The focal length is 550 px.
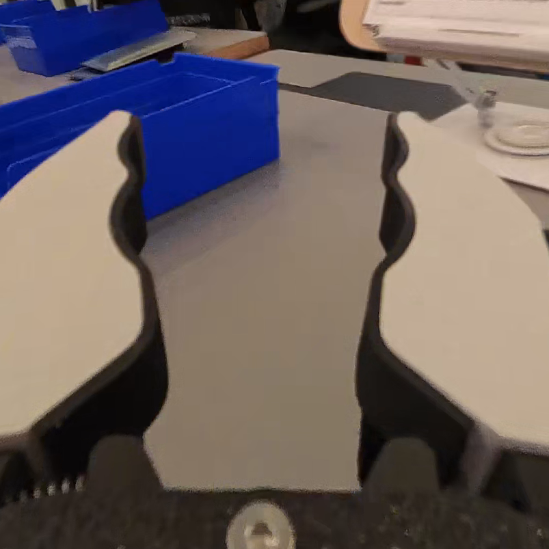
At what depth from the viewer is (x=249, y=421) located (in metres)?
0.316

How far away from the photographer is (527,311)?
79 mm

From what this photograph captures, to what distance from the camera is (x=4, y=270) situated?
8.3 cm

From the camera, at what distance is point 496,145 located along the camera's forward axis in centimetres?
52.1

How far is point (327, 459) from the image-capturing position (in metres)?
0.291

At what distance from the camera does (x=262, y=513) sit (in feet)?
0.189

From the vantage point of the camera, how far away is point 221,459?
0.300 metres

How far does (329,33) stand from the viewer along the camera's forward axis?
1792 mm

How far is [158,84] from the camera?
0.667m
